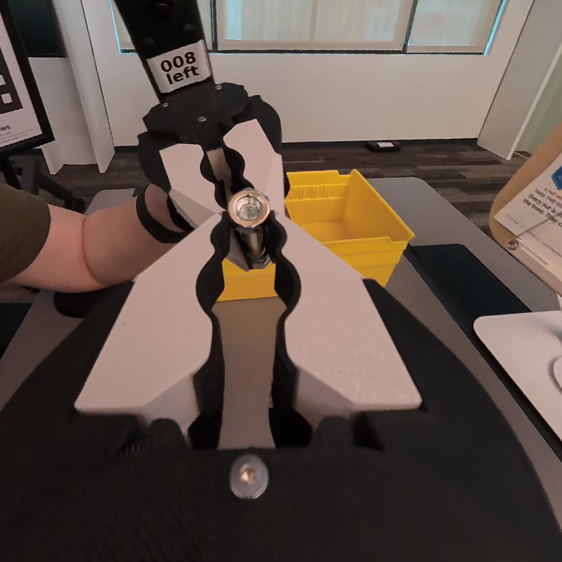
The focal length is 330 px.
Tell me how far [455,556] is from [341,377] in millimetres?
30

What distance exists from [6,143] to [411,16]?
3005 mm

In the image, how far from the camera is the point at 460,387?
0.073 meters

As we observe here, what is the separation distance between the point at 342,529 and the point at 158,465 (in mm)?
28

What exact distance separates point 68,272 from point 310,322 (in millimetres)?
412

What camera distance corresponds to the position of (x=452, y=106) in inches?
117.12

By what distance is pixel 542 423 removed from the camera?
388 millimetres

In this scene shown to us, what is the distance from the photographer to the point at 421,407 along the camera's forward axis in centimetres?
6.9

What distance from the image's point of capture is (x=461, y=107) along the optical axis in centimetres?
298.9

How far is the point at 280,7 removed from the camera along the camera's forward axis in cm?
228.0

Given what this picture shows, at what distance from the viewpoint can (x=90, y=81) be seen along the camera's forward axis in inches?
83.20

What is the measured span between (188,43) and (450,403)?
23.3 cm

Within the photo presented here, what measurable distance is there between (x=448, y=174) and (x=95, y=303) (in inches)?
112.28

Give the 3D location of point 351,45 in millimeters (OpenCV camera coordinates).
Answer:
(560, -1903, 2547)

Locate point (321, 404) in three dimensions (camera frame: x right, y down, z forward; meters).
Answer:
(0.008, 0.024, 0.072)

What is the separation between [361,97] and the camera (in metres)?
2.766

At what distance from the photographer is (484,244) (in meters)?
0.626

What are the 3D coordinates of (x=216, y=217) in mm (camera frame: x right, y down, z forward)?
(-25, -25, 123)
